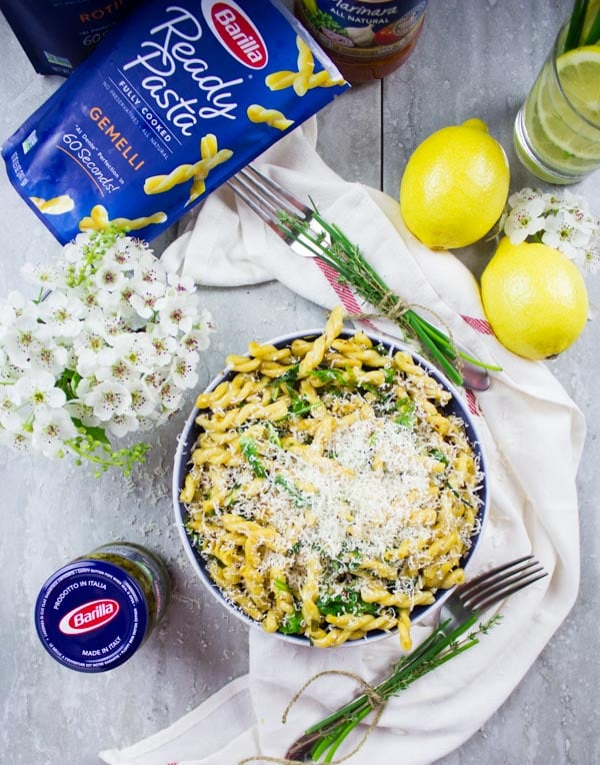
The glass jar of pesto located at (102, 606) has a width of 6.4cm.
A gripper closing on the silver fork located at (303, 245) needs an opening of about 2.3cm.
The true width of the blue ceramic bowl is 18.4cm.
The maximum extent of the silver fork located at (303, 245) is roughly 20.9cm.
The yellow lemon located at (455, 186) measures 6.4cm across.
